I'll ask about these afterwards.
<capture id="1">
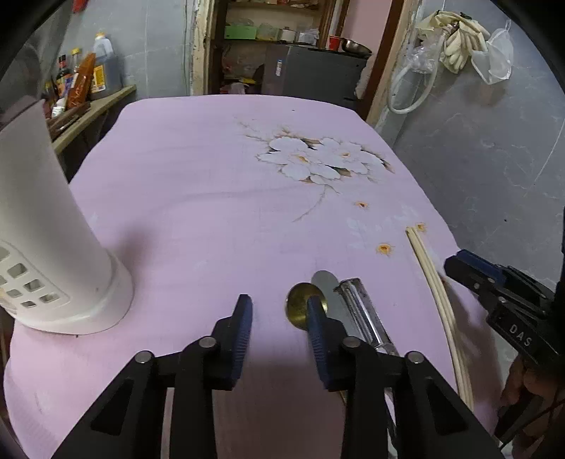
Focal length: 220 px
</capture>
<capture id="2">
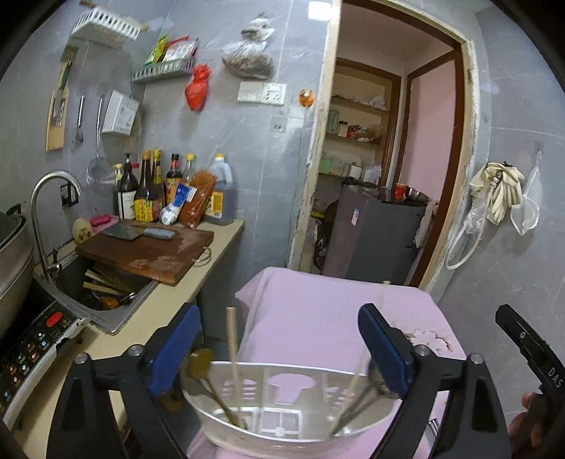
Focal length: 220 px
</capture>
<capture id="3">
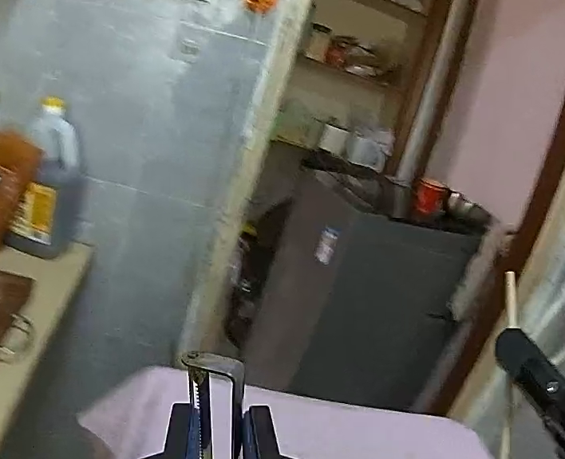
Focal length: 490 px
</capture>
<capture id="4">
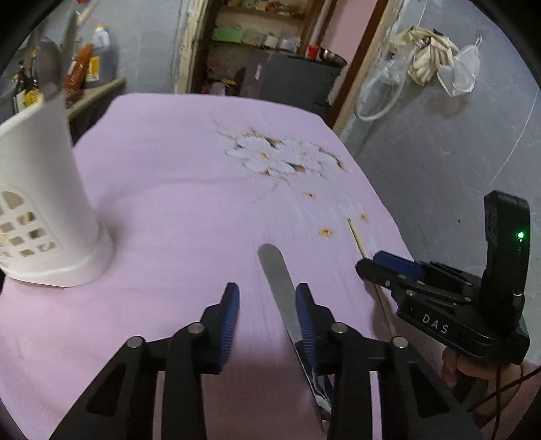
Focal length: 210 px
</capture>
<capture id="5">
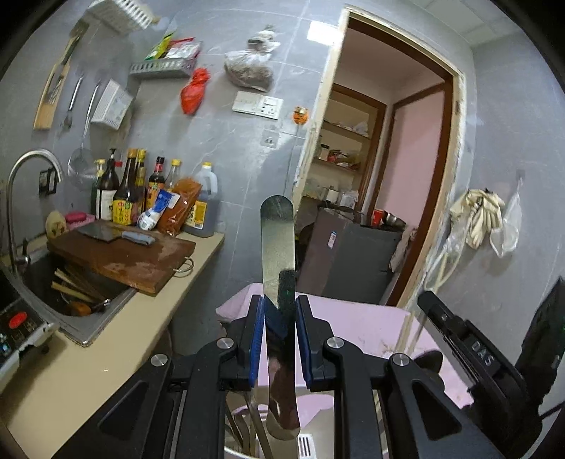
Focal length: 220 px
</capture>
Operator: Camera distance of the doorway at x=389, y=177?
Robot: 66.1 inches or so.
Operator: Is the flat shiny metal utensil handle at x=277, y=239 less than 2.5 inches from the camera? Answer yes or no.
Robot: no
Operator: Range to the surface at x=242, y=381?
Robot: It's roughly 2.5 inches from the lens.
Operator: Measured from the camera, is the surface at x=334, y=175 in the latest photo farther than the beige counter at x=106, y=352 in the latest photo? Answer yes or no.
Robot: yes
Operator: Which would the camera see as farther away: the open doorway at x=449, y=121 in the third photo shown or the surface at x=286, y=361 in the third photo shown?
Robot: The open doorway at x=449, y=121 in the third photo shown is the farther one.
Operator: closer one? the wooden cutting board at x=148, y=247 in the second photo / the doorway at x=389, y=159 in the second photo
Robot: The wooden cutting board is in front.
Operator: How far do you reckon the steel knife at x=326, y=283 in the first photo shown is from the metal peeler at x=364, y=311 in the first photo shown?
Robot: Just about 1.3 inches.
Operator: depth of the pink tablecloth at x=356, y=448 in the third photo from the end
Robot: 21.6 inches or so.
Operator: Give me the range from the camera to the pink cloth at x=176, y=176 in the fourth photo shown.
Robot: The camera is 8.0 inches from the pink cloth at x=176, y=176 in the fourth photo shown.
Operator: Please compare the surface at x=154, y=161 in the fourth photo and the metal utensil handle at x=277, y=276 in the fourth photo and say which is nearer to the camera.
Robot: the metal utensil handle at x=277, y=276 in the fourth photo
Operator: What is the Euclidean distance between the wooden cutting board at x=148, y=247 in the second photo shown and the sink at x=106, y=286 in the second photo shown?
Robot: Close to 7.2 inches.
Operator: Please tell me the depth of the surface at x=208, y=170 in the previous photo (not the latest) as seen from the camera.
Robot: It's about 8.8 inches away.
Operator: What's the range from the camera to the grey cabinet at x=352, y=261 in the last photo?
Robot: Looks like 50.2 inches.
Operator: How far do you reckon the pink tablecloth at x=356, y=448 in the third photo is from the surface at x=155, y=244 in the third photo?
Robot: It comes to 19.9 inches.
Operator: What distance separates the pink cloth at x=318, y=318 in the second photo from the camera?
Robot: Close to 16.4 inches.
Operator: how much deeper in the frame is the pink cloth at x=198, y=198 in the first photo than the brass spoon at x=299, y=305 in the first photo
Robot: Roughly 2.0 inches.
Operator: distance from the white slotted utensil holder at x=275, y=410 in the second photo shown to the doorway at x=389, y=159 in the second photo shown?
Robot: I'd say 83.7 inches.
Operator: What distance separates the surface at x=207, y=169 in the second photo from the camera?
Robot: The surface at x=207, y=169 in the second photo sits about 29.2 inches away.
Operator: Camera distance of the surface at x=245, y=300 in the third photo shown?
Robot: Its depth is about 76.9 inches.
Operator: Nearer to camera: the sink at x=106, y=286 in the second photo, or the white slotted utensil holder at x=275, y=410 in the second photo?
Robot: The closer one is the white slotted utensil holder.
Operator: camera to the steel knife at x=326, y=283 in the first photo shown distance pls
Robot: The depth is 5.7 inches.
